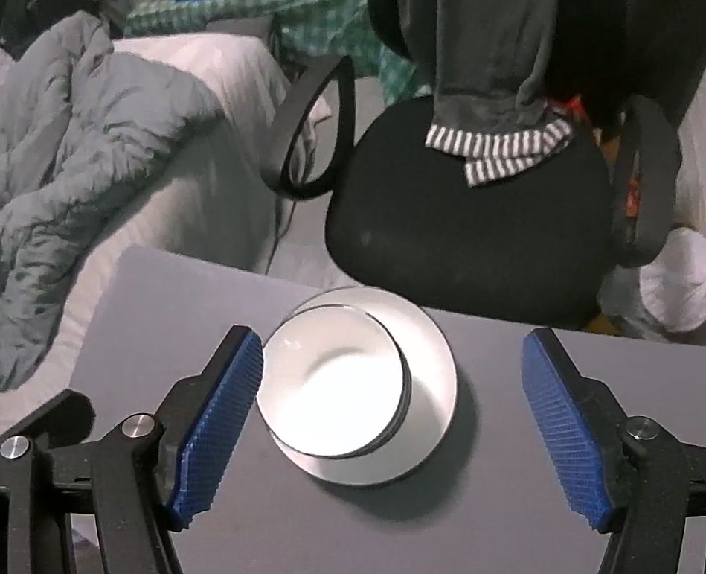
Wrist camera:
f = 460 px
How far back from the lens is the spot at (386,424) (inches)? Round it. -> Approximately 12 in.
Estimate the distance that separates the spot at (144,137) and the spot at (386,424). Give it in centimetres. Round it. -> Approximately 82 cm.
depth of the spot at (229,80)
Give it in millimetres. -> Approximately 1017 mm.
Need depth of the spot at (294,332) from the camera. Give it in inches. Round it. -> Approximately 13 in.
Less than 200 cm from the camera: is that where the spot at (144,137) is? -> Yes.
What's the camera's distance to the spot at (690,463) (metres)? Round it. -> Approximately 0.07 m.
